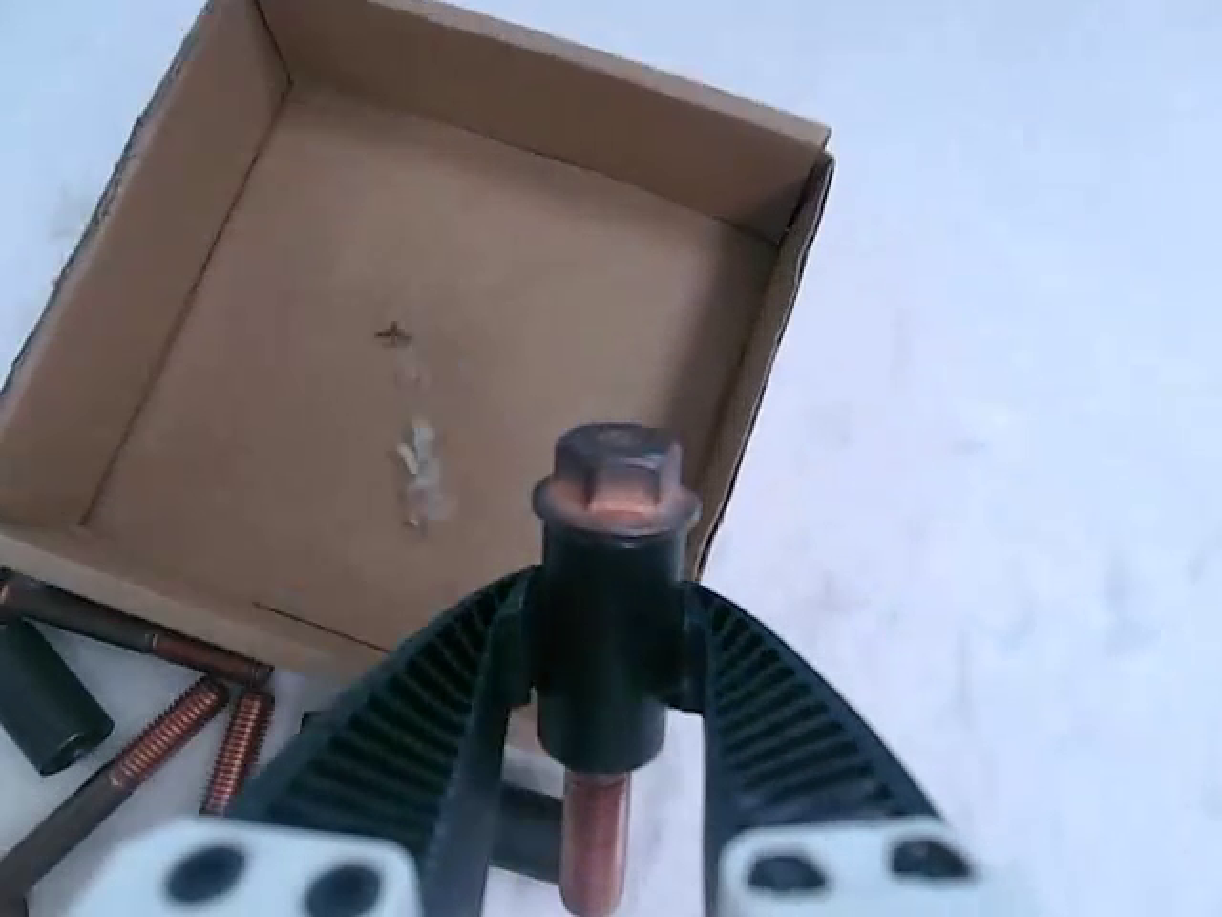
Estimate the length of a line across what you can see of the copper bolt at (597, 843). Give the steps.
Real span ~ 1.0 cm
Endpoints: (562, 842), (625, 845)
Apparent span = sqrt((625 - 562)**2 + (845 - 842)**2) = 63 px
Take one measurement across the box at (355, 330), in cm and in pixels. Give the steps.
Real span ~ 16.1 cm
Endpoints: (82, 241), (739, 457)
Apparent span = sqrt((739 - 82)**2 + (457 - 241)**2) = 692 px
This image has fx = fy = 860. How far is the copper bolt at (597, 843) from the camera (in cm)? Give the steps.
Distance = focal length * real span / apparent span = 860 * 1.0 / 63 = 13.7 cm
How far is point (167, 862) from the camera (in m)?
0.073
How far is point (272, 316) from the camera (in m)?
0.228
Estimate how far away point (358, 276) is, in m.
0.231
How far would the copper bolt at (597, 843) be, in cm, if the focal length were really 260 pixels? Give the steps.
Distance = focal length * real span / apparent span = 260 * 1.0 / 63 = 4.1 cm
